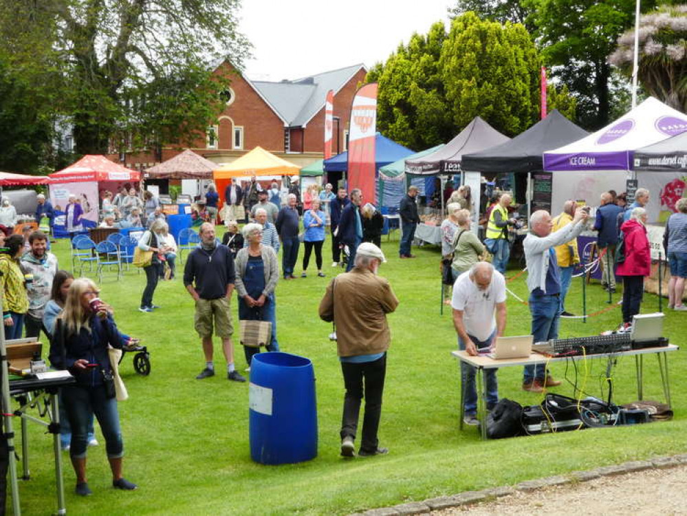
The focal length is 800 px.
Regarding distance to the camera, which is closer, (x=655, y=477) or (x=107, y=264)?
(x=655, y=477)

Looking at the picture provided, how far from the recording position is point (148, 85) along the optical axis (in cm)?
4150

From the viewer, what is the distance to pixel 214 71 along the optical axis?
44906mm

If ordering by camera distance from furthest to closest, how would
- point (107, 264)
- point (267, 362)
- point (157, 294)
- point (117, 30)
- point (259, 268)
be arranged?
point (117, 30)
point (107, 264)
point (157, 294)
point (259, 268)
point (267, 362)

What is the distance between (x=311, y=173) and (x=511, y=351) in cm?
3222

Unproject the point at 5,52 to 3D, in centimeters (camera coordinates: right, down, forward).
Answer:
(-1655, -1004, 3931)

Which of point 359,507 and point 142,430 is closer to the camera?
point 359,507

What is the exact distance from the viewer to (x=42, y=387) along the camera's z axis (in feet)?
18.5

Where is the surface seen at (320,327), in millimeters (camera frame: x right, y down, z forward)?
(-369, 1101, 12672)

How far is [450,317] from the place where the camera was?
13.3 meters

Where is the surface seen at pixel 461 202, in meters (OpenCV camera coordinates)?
(2.79, -1.31, 18.95)

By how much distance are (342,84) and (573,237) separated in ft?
176

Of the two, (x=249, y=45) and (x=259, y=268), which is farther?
(x=249, y=45)

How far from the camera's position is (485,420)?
744 centimetres

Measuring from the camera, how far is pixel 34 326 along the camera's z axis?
9.62 metres

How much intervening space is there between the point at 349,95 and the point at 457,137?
128 ft

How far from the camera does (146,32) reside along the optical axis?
134 ft

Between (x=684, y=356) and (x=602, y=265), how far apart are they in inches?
228

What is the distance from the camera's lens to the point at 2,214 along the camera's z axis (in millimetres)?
21188

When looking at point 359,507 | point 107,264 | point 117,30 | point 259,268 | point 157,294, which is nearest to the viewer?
point 359,507

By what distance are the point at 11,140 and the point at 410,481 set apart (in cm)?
4034

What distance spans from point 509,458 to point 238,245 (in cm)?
739

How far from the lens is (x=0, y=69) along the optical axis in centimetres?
3950
